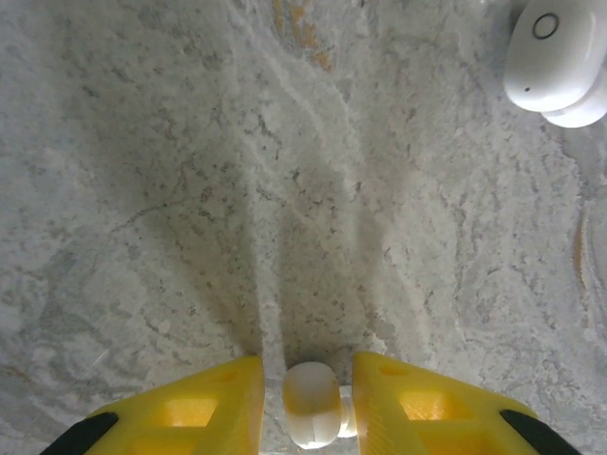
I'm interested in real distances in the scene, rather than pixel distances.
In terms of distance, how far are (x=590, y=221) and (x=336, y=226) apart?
2.67 inches

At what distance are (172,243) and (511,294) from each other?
0.088 meters

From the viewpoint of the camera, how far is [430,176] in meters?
0.083

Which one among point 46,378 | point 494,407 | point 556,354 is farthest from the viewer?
point 556,354

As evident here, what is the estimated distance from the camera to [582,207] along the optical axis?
9.4cm

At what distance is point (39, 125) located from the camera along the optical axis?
6.5cm

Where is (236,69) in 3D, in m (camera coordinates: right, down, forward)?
(-0.012, -0.028, 0.068)

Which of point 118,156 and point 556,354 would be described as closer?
point 118,156

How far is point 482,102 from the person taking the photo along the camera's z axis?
79 millimetres

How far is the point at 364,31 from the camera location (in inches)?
2.72

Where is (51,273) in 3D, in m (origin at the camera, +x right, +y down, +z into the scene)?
(-0.051, 0.009, 0.076)

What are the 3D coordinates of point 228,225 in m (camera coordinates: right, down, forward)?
(-0.016, 0.000, 0.079)

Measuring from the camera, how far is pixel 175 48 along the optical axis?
65mm

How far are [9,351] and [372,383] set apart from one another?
0.078 meters

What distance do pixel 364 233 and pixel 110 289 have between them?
0.185 feet

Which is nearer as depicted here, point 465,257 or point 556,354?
point 465,257

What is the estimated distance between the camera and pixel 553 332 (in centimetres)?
11.0

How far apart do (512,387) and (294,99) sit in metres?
0.110

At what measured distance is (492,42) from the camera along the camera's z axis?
74mm

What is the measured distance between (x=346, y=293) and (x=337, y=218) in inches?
0.77

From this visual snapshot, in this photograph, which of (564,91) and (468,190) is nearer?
(564,91)

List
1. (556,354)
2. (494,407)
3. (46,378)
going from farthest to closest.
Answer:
(556,354) → (46,378) → (494,407)

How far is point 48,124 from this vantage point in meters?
0.066
